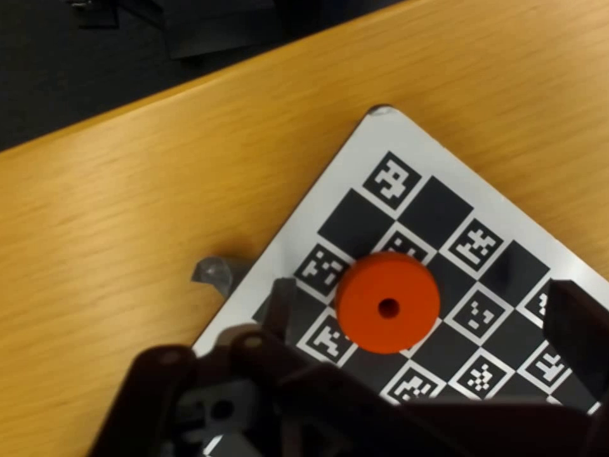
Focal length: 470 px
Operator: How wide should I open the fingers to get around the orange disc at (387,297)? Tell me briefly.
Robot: The physical width of the orange disc at (387,297) comes out to 1.4 in.
